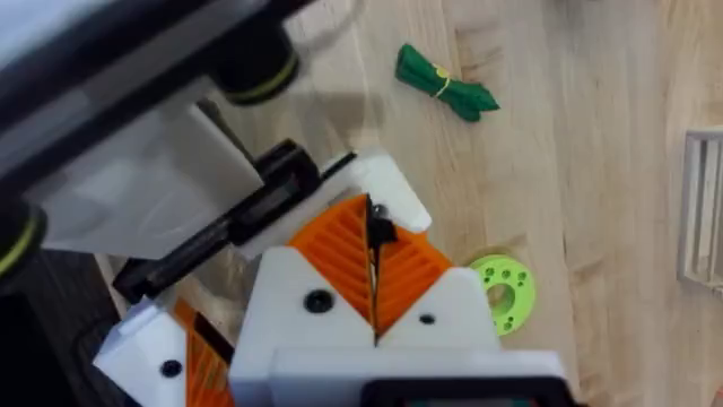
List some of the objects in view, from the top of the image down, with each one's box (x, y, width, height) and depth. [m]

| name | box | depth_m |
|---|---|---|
| green cloth bundle | [395, 44, 104, 78] | 0.373 |
| lime green ring | [469, 254, 68, 82] | 0.434 |

